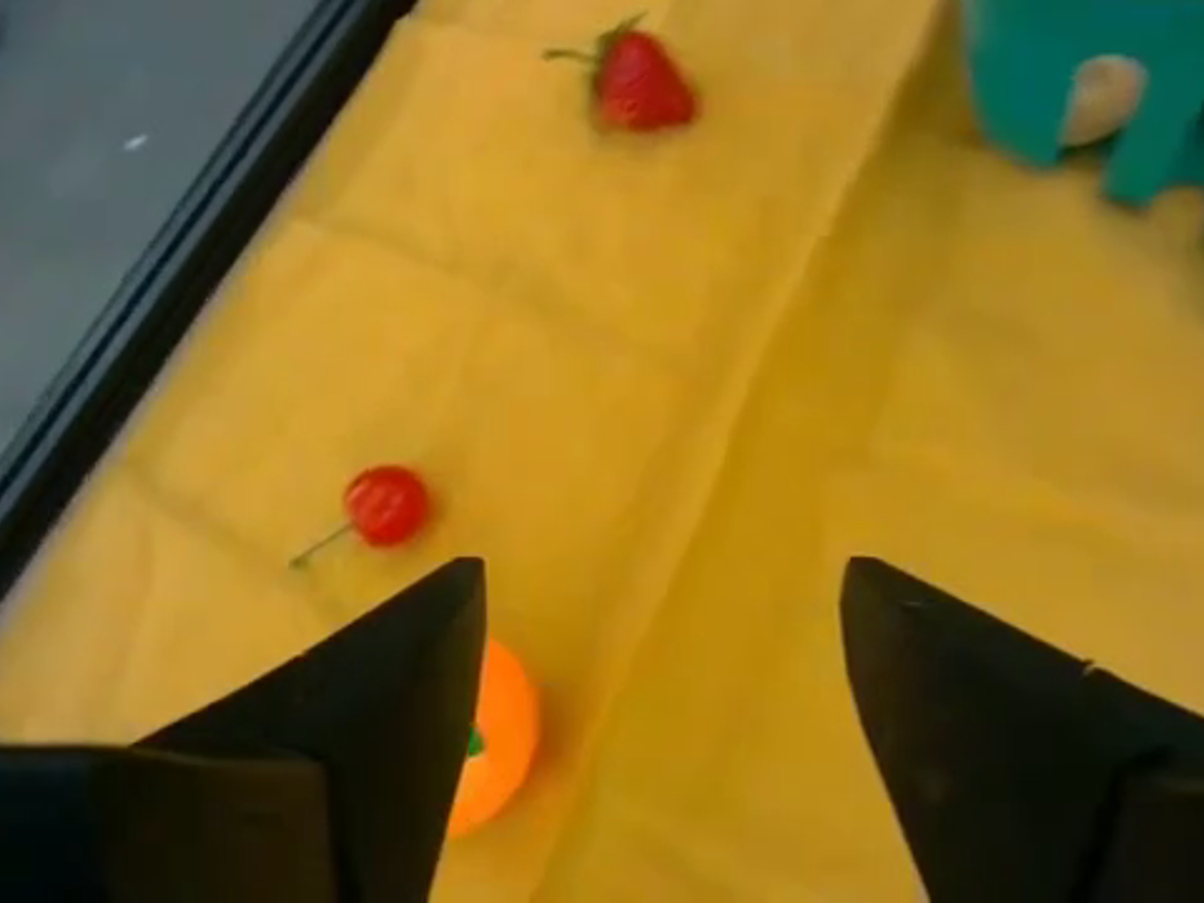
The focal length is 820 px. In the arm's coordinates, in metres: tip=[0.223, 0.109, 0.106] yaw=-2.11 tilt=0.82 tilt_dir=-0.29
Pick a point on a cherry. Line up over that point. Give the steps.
Cherry: at (385, 502)
Spot straight below the gripper: (734, 718)
Offset right in the image: about -0.098 m
Offset up in the image: about 0.065 m
Image right, in the arm's axes = (cos(yaw), sin(yaw)) = (cos(-2.11), sin(-2.11)) = (-0.513, -0.858)
Image up, in the arm's axes = (-sin(yaw), cos(yaw)) = (0.858, -0.513)
Move = offset right * image right + offset up * image up = -0.098 * (-0.513, -0.858) + 0.065 * (0.858, -0.513) = (0.106, 0.051) m
Target = tip + move = (0.223, 0.109) + (0.106, 0.051) = (0.329, 0.160) m
Distance to move = sqrt(0.106^2 + 0.051^2) = 0.118 m
Lined up to begin with (within 0.02 m)? 0.118 >= 0.02, so no
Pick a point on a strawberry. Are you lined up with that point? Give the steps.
Strawberry: at (640, 81)
Spot straight below the gripper: (734, 718)
Offset right in the image: about -0.011 m
Offset up in the image: about 0.207 m
Image right, in the arm's axes = (cos(yaw), sin(yaw)) = (cos(-2.11), sin(-2.11)) = (-0.513, -0.858)
Image up, in the arm's axes = (-sin(yaw), cos(yaw)) = (0.858, -0.513)
Move = offset right * image right + offset up * image up = -0.011 * (-0.513, -0.858) + 0.207 * (0.858, -0.513) = (0.183, -0.097) m
Target = tip + move = (0.223, 0.109) + (0.183, -0.097) = (0.406, 0.012) m
Distance to move = sqrt(0.183^2 + (-0.097)^2) = 0.207 m
Lined up (within 0.02 m)? 0.207 >= 0.02, so no
